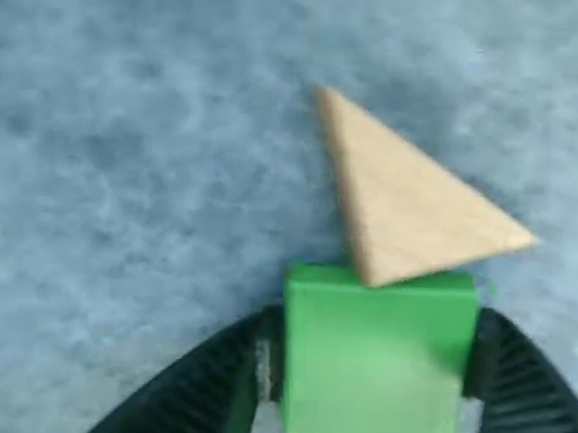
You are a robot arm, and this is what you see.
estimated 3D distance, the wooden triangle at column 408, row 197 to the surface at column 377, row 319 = 2.2 cm
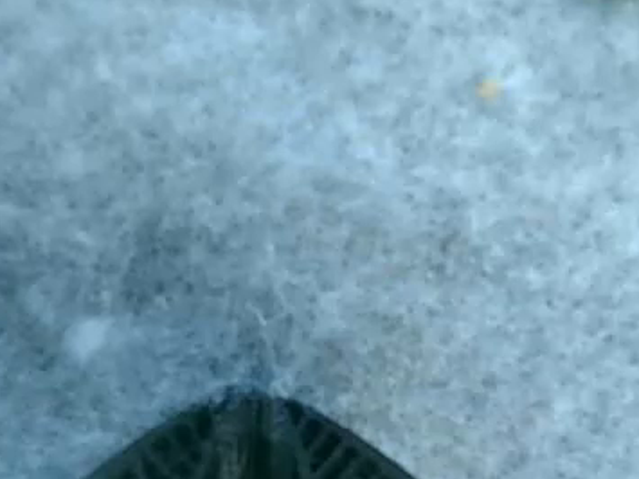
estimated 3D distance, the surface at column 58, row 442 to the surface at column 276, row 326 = 3.7 cm
